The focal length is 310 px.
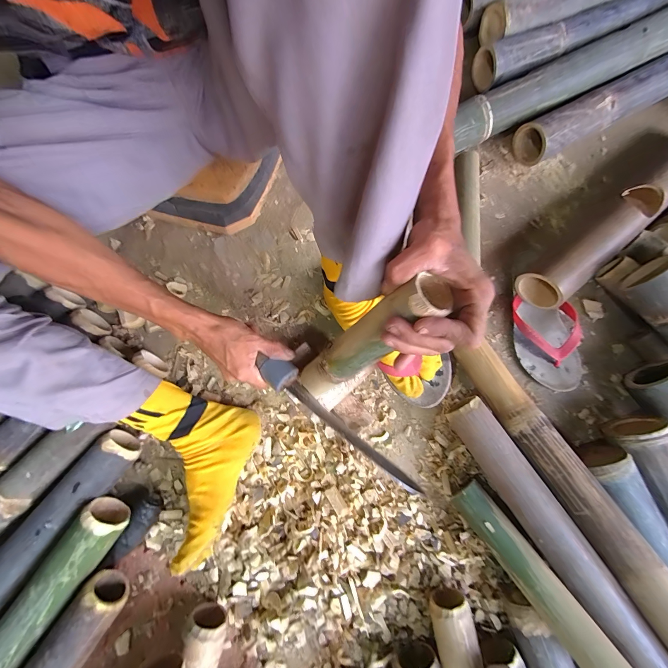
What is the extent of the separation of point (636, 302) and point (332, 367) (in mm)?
470

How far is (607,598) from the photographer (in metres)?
0.36

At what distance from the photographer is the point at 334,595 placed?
1.444 ft

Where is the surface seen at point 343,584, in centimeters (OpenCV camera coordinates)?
(1.3, 35.8, 43.7)

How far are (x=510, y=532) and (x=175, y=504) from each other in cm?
48.6

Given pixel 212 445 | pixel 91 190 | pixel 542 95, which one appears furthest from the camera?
pixel 542 95

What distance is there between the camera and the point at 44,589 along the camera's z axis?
1.260 ft

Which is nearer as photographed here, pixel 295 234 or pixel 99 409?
pixel 99 409

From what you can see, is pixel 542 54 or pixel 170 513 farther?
pixel 542 54

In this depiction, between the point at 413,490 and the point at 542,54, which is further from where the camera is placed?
the point at 542,54

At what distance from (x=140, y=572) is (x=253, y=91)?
2.029 feet

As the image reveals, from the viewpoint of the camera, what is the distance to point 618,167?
1.864ft

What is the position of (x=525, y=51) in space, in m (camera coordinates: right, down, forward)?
(0.357, -0.526, 0.569)

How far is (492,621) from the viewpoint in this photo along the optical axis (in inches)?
16.99

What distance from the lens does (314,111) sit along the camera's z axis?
0.18 m

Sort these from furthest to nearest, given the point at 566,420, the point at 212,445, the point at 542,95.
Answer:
the point at 542,95 > the point at 566,420 > the point at 212,445

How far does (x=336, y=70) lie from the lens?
0.16 m

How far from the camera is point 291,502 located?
470 mm

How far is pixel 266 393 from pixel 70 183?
36.6cm

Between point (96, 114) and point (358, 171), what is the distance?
31.9cm

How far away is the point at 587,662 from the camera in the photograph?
0.34 m

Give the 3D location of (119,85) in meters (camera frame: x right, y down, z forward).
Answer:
(-0.230, -0.267, 0.328)

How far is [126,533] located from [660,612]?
0.67 m
